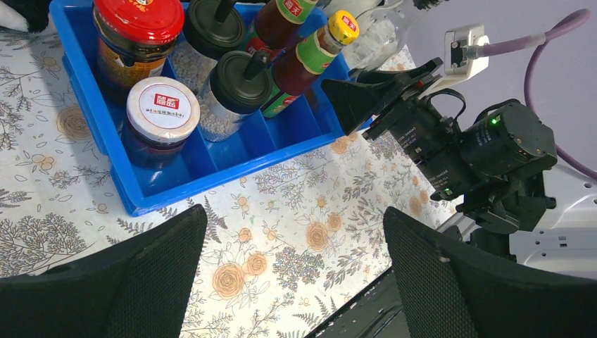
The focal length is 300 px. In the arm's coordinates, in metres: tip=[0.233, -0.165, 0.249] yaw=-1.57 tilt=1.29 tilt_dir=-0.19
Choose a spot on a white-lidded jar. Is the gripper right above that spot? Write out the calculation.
White-lidded jar: pixel (162, 105)
Where the gripper would land: (177, 252)
Error right in the image ~ -0.053 m
Error up in the image ~ 0.116 m
Image right, in the arm's axes = (cos(yaw), sin(yaw)) = (cos(-1.57), sin(-1.57)) = (0.001, -1.000)
Image up, in the arm's axes = (-sin(yaw), cos(yaw)) = (1.000, 0.001)
Move = error right * image right + error up * image up = -0.053 * (0.001, -1.000) + 0.116 * (1.000, 0.001) = (0.116, 0.053) m
Goal = tip + move = (0.233, -0.165) + (0.116, 0.053) = (0.349, -0.112) m
Distance to move = sqrt(0.116**2 + 0.053**2) = 0.128 m
Lined up (within 0.02 m)? 0.128 >= 0.02, so no
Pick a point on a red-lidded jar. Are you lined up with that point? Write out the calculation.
Red-lidded jar: pixel (137, 24)
Where the gripper would land: (177, 252)
Error right in the image ~ -0.087 m
Error up in the image ~ 0.155 m
Image right, in the arm's axes = (cos(yaw), sin(yaw)) = (cos(-1.57), sin(-1.57)) = (0.001, -1.000)
Image up, in the arm's axes = (-sin(yaw), cos(yaw)) = (1.000, 0.001)
Move = error right * image right + error up * image up = -0.087 * (0.001, -1.000) + 0.155 * (1.000, 0.001) = (0.155, 0.087) m
Goal = tip + move = (0.233, -0.165) + (0.155, 0.087) = (0.388, -0.078) m
Distance to move = sqrt(0.155**2 + 0.087**2) = 0.178 m
Lined up (within 0.02 m)? 0.178 >= 0.02, so no
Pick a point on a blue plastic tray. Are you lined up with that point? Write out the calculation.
Blue plastic tray: pixel (152, 186)
Where the gripper would land: (177, 252)
Error right in the image ~ -0.038 m
Error up in the image ~ 0.069 m
Image right, in the arm's axes = (cos(yaw), sin(yaw)) = (cos(-1.57), sin(-1.57)) = (0.001, -1.000)
Image up, in the arm's axes = (-sin(yaw), cos(yaw)) = (1.000, 0.001)
Move = error right * image right + error up * image up = -0.038 * (0.001, -1.000) + 0.069 * (1.000, 0.001) = (0.069, 0.038) m
Goal = tip + move = (0.233, -0.165) + (0.069, 0.038) = (0.302, -0.127) m
Distance to move = sqrt(0.069**2 + 0.038**2) = 0.079 m
Lined up (within 0.02 m)? 0.079 >= 0.02, so no
